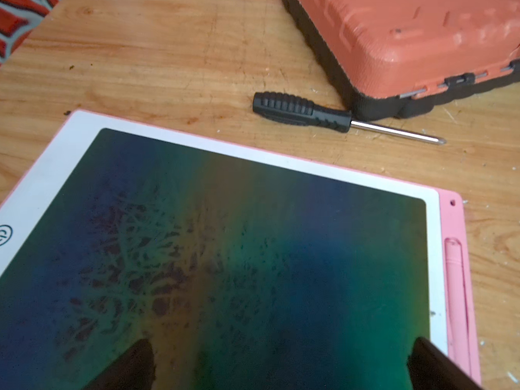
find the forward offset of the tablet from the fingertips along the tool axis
5.6 centimetres
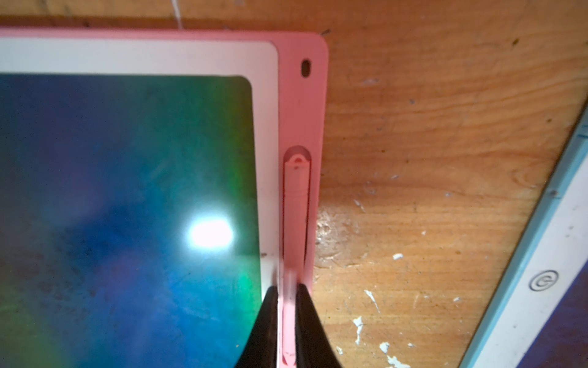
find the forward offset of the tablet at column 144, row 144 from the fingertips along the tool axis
0.9 centimetres
